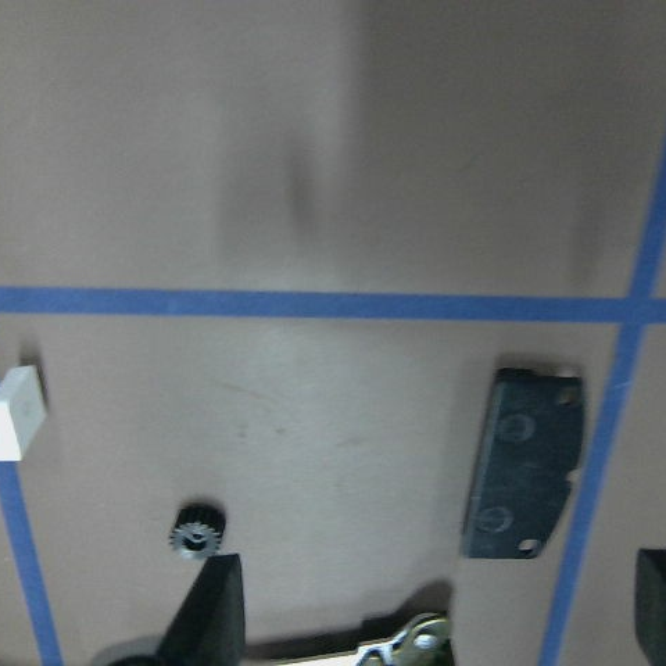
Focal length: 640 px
Operator: Would a 5.1 centimetres advance of the TCP along its approach vector fall short of the small black toothed bearing gear near (197,530)?
Robot: Yes
Operator: Estimate how far the small black toothed bearing gear near (197,530) sits to the left or right of the gripper tips. (in centimetres)
Robot: 8.9 centimetres left.
